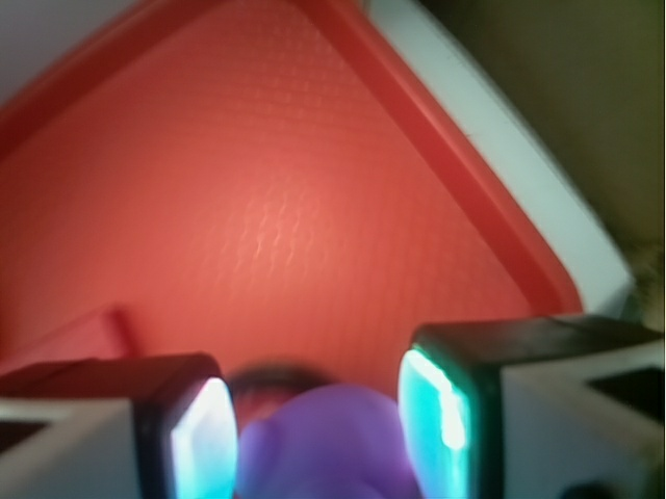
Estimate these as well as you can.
Give me the depth of pixel (191, 100). Report lengths in centimetres. Round it. Leave out the unit.
=> 18
Quick one: depth of pixel (197, 85) in centimetres? Round it. Leave out the unit.
=> 18
Find the depth of pixel (32, 75). Report lengths in centimetres. Round it. Leave out the unit.
=> 17
